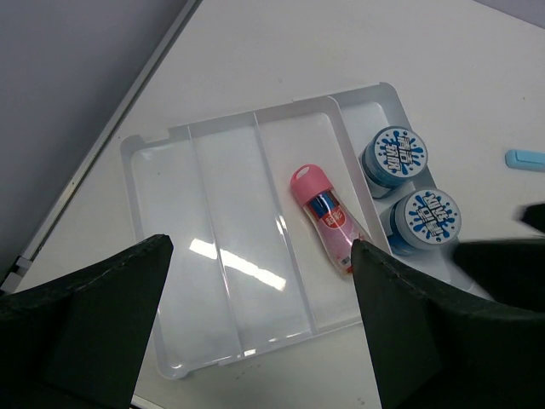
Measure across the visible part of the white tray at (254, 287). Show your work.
Real span ≈ 27.1 cm
Opposite edges: (255, 111), (303, 339)
Apparent span = √((303 - 255)² + (339 - 111)²) = 233 px
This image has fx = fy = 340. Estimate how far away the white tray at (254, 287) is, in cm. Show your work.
Distance = focal length · real span / apparent span = 340 · 27.1 / 233 = 39.5 cm
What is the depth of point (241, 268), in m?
0.381
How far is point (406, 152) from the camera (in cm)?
36.1
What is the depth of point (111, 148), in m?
0.410
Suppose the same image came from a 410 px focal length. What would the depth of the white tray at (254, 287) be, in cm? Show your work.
Distance = focal length · real span / apparent span = 410 · 27.1 / 233 = 47.7 cm
